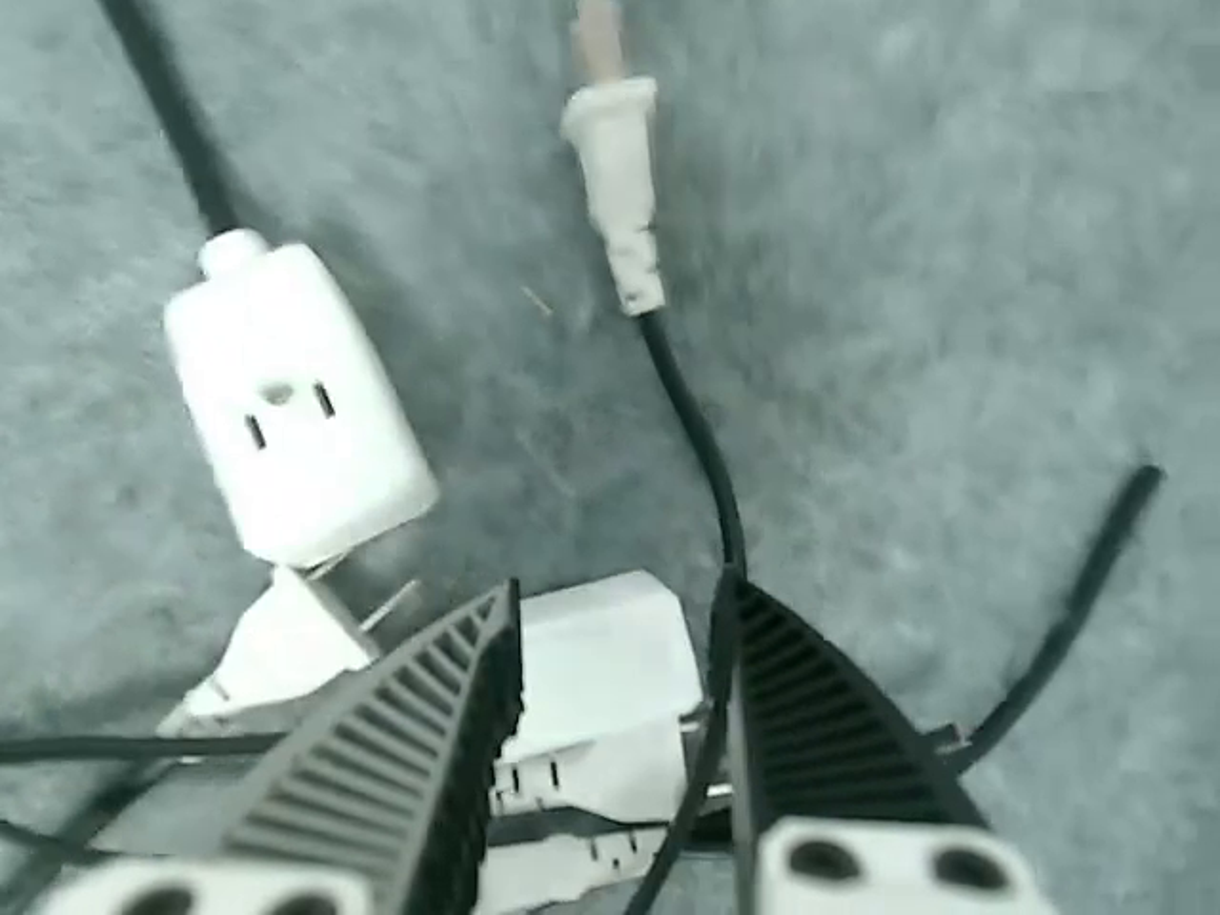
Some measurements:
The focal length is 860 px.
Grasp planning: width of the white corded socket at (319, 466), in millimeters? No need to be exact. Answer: Approximately 33 mm
